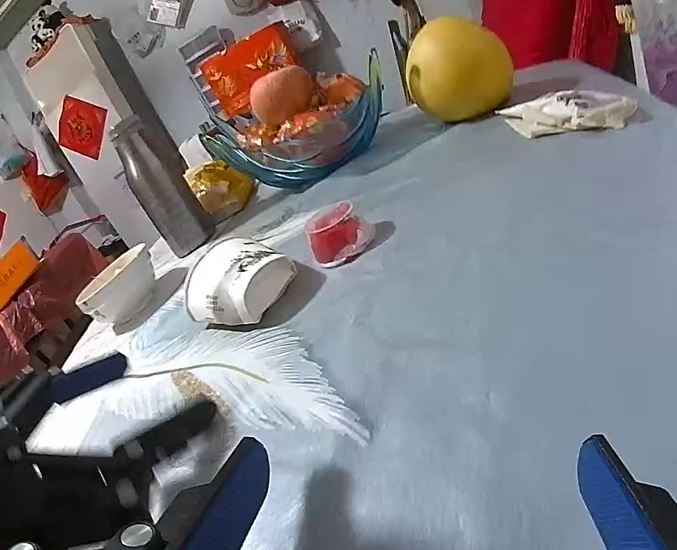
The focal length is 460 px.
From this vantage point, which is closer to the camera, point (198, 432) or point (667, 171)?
point (198, 432)

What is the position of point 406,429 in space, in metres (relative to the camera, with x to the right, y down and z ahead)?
(0.029, 0.069, 0.194)

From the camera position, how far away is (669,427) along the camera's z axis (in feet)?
0.41

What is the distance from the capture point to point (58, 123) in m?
2.25

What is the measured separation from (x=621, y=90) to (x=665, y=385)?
0.40 meters

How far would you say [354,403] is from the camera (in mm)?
223

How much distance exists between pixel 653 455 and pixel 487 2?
117.3 cm

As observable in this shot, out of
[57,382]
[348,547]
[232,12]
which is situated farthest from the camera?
[232,12]

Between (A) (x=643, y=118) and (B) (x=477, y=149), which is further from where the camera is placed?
(B) (x=477, y=149)

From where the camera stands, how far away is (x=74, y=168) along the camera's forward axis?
2428 mm

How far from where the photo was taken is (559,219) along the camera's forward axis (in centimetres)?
26.2

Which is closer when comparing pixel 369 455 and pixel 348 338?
pixel 369 455

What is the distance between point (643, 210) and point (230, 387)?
0.945 ft

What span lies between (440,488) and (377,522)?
0.03 meters

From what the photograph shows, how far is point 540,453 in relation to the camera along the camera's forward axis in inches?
5.87

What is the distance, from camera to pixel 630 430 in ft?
0.44

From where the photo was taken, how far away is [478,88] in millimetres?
468

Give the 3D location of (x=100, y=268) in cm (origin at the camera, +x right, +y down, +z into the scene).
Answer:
(-112.8, -5.6, 193.8)

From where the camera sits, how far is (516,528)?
13.1cm

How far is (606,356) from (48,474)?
0.755 feet

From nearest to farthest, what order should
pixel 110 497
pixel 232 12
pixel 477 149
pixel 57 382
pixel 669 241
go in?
1. pixel 110 497
2. pixel 669 241
3. pixel 57 382
4. pixel 477 149
5. pixel 232 12

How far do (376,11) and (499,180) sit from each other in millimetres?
2225

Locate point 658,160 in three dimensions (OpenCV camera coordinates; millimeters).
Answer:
(226, -91, 263)
